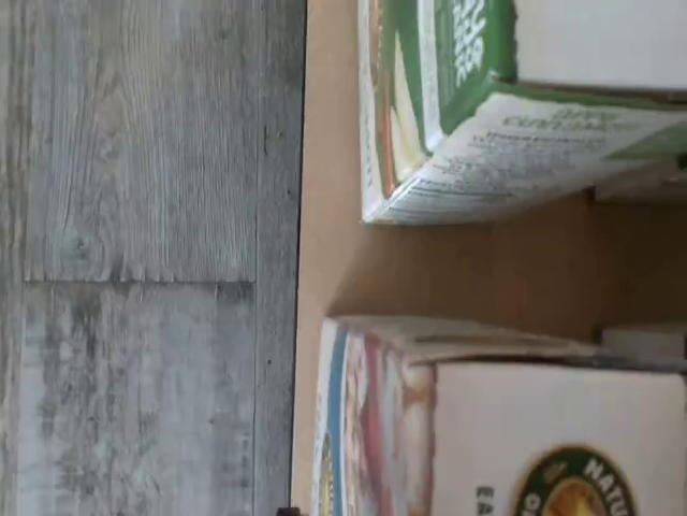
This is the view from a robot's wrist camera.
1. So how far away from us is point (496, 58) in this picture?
106 millimetres.
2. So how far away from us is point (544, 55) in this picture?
106 millimetres.
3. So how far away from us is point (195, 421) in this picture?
374 millimetres.
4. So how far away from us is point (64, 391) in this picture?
371 millimetres.
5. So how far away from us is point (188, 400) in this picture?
374 millimetres.
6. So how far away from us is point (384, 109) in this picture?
210 millimetres.
